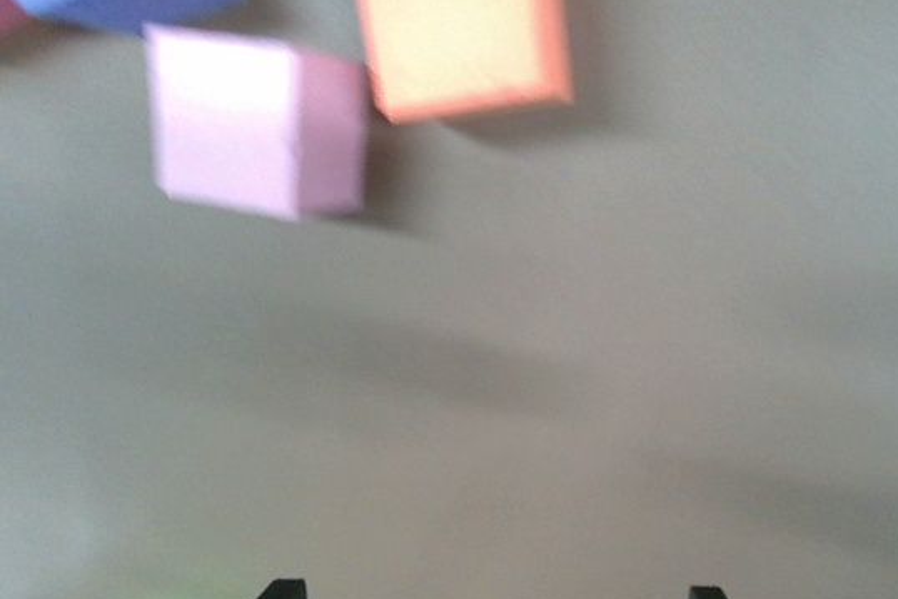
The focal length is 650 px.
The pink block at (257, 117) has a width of 8.5 centimetres.
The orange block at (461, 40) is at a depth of 22.0 centimetres.
